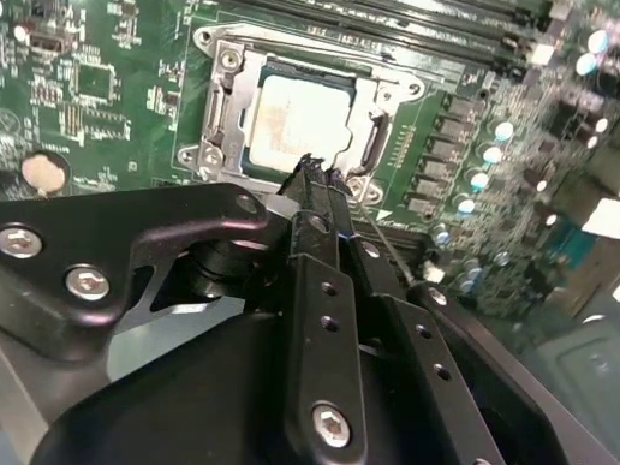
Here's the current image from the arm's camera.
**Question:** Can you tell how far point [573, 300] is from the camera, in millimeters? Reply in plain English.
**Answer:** The z-distance from the camera to point [573, 300] is 253 mm.

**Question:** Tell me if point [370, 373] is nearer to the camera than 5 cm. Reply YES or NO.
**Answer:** NO

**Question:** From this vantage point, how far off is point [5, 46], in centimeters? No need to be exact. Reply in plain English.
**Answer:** The distance from the camera to point [5, 46] is 19 cm.

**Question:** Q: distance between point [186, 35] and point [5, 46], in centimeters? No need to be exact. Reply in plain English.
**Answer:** The vector from point [186, 35] to point [5, 46] has a length of 8 cm.

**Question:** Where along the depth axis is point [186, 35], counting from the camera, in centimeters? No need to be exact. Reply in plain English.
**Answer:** Seen from the camera, point [186, 35] lies at a depth of 19 cm.

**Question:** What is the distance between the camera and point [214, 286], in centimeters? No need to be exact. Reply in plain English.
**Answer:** Point [214, 286] has a depth from the camera of 11 cm.

